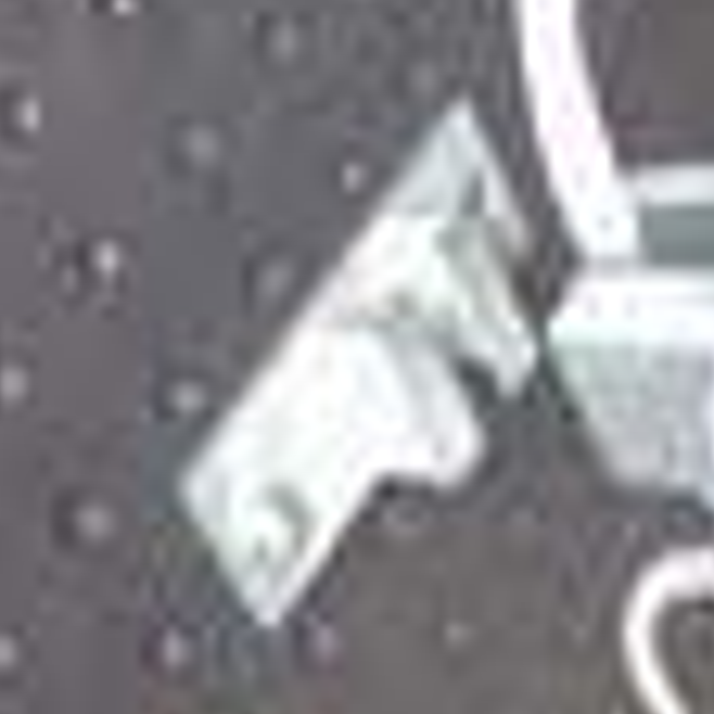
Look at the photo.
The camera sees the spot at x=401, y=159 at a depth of 27.4 centimetres.
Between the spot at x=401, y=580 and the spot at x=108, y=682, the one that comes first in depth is the spot at x=108, y=682.
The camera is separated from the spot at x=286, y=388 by 25.6 centimetres.
